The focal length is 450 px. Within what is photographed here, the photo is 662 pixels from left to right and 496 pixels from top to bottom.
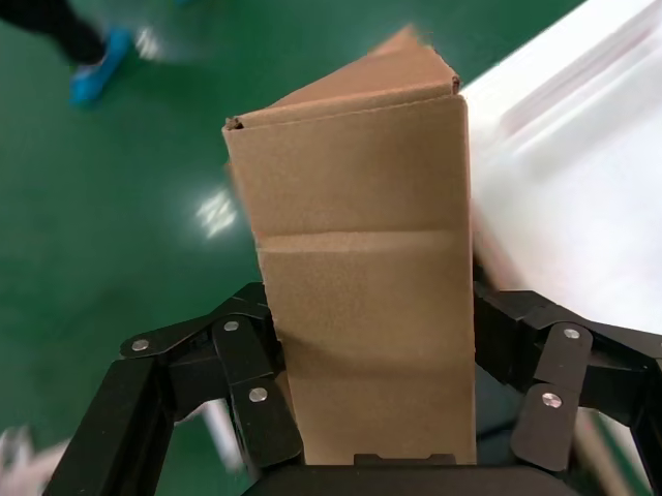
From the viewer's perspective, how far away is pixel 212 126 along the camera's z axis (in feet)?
1.657

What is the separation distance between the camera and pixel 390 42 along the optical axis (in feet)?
1.484

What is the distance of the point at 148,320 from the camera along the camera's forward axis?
527 millimetres

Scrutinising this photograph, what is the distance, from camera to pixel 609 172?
387mm

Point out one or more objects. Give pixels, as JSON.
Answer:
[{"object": "small cardboard box", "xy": [365, 288]}]

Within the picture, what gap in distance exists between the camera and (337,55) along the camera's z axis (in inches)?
18.41

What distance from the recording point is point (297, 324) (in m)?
0.125
